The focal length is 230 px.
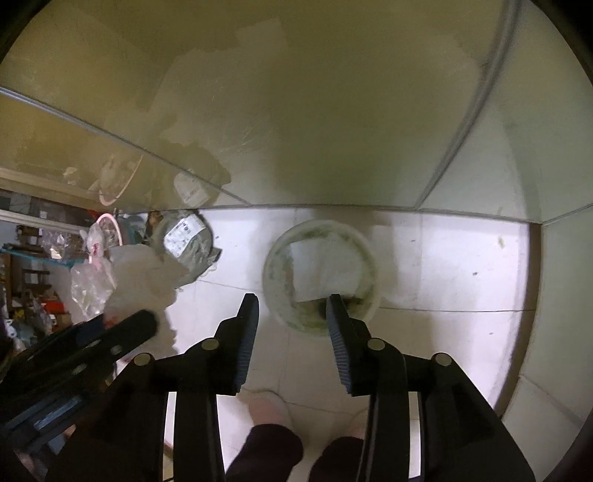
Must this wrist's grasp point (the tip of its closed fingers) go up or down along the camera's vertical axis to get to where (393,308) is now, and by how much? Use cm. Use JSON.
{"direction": "down", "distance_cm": 9.9}

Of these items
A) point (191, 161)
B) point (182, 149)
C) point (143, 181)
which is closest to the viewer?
point (182, 149)

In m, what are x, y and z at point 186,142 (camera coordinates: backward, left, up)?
(-0.208, 0.109, 0.108)

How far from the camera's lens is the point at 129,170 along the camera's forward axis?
0.280 meters

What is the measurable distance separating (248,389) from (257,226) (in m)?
0.449

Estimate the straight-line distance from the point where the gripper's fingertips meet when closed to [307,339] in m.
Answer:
0.414

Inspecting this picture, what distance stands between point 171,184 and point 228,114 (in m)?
0.272

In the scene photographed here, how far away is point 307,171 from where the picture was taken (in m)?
0.282

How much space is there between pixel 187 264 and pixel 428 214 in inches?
24.09

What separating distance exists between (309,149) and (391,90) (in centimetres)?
11.6

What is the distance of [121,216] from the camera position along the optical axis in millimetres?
680

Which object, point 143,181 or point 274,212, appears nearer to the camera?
point 143,181

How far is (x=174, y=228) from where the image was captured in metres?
0.593

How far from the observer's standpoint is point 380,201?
1.249 feet

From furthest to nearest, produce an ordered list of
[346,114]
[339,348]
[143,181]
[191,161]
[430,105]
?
[143,181]
[191,161]
[346,114]
[430,105]
[339,348]

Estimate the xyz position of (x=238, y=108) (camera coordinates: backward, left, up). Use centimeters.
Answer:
(-15.1, 3.9, 10.5)

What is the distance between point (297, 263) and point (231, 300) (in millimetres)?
261

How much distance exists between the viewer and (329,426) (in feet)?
1.497

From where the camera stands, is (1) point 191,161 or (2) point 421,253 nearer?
(1) point 191,161

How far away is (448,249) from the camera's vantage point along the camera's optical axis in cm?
41.1

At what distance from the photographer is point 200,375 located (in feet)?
0.203

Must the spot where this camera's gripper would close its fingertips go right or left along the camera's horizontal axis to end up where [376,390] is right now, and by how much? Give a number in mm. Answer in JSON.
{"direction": "right", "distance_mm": 26}

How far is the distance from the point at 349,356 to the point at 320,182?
276mm

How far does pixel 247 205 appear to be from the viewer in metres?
0.565

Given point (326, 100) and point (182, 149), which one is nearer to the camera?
point (326, 100)

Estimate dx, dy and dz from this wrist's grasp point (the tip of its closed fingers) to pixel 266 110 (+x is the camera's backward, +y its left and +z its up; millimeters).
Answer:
(-25, 19, 140)

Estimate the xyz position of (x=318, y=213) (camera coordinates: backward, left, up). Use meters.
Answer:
(-0.513, -0.065, 0.071)
